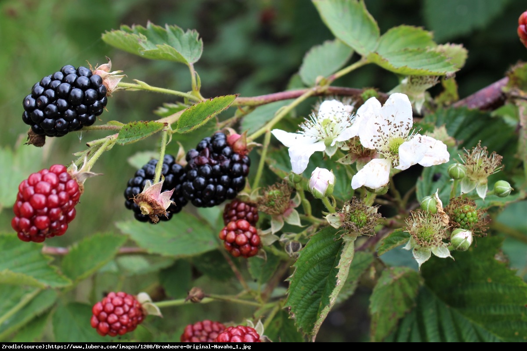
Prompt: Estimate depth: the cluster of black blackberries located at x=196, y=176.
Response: Around 212 mm.

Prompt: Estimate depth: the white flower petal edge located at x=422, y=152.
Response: Around 198 mm.

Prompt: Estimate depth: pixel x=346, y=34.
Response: Around 265 mm.

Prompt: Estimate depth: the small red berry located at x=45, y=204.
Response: Around 190 mm.

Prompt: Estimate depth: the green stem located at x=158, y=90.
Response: Around 211 mm.

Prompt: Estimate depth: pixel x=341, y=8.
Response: Around 278 mm.

